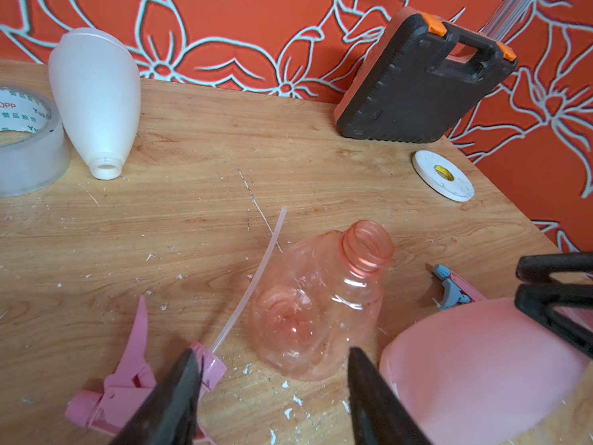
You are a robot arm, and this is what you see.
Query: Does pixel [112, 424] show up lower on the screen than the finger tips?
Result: yep
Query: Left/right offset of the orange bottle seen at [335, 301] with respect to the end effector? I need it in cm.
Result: 3.6 cm right
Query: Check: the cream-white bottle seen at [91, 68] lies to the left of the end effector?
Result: yep
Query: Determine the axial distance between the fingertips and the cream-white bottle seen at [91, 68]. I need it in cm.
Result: 20.8 cm
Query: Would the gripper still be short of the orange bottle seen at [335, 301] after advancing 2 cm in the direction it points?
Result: yep
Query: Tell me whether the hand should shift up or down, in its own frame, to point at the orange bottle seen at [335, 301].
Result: down
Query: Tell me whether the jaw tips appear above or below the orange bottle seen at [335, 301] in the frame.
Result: below
